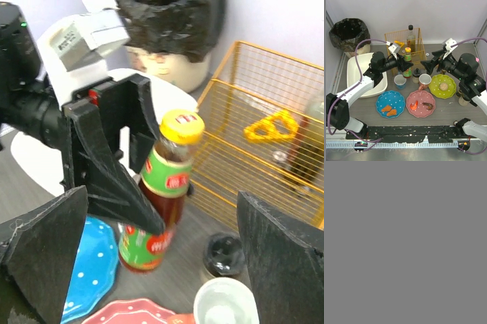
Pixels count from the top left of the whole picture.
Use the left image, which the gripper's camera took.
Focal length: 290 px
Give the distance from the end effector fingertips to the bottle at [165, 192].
The gap is 9.1 cm.
